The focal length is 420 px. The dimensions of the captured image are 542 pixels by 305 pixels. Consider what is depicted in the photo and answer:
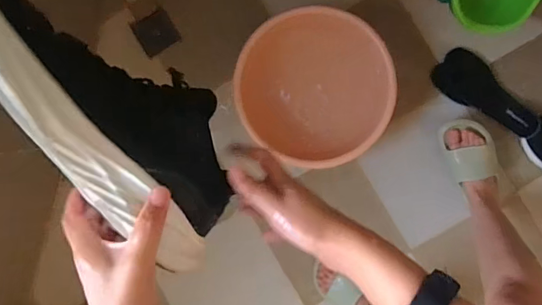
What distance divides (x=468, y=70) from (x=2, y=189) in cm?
106.7

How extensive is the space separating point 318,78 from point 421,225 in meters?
0.434

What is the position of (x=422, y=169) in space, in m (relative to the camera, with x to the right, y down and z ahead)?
(0.375, 0.040, 1.025)

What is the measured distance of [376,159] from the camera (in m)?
1.067

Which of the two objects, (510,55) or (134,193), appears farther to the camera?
(510,55)

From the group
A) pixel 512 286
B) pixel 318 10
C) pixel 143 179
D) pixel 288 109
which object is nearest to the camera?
pixel 143 179

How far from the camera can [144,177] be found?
344mm

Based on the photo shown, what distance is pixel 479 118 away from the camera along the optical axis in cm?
96.6

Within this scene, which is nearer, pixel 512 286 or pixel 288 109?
pixel 512 286

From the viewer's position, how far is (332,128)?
0.997m

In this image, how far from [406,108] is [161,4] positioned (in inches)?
26.00

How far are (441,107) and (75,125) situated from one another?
884mm

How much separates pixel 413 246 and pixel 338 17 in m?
0.570

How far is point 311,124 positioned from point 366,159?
185 mm

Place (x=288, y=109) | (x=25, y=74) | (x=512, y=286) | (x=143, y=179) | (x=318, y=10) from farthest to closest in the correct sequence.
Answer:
1. (x=288, y=109)
2. (x=318, y=10)
3. (x=512, y=286)
4. (x=143, y=179)
5. (x=25, y=74)

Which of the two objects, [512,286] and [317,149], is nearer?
[512,286]

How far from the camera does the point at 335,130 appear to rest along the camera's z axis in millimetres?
1000

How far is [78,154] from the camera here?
322 millimetres

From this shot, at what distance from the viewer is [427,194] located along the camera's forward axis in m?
1.017

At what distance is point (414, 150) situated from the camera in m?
1.033

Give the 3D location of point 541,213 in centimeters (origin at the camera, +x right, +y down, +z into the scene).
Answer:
(65.0, 14.5, 98.1)

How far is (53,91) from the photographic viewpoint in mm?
305

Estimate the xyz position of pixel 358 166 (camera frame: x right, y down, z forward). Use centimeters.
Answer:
(22.2, 3.1, 105.5)
